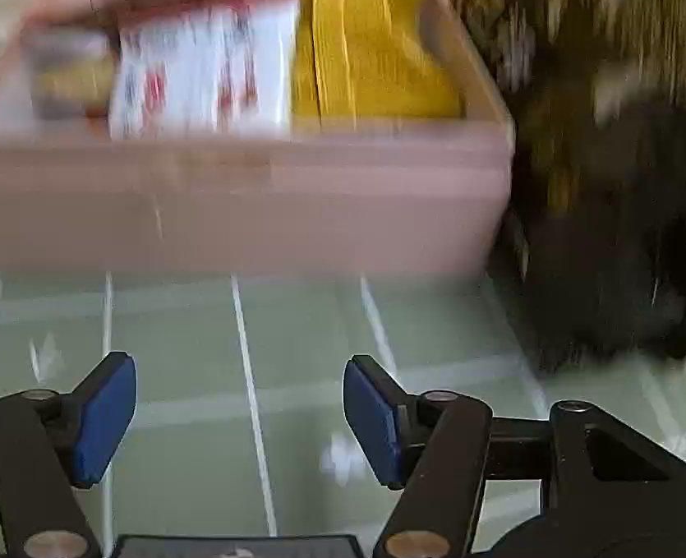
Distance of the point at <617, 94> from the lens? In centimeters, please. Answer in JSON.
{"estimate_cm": 17}
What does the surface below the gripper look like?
It is a pale green surface crossed by a grid of white lines.
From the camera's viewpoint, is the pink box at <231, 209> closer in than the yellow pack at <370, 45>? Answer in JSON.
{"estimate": true}
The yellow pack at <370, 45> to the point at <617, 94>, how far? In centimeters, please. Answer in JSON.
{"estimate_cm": 11}
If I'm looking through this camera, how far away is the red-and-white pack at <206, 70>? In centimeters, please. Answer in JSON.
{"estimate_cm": 23}
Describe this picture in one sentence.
A black gripper with blue pads reaches over a green surface with white lines, towards a blurry pinkish box holding white-and-red and yellow packets, with a dark, blurred shape to the right.
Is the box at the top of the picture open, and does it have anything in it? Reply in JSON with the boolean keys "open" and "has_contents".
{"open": true, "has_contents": true}
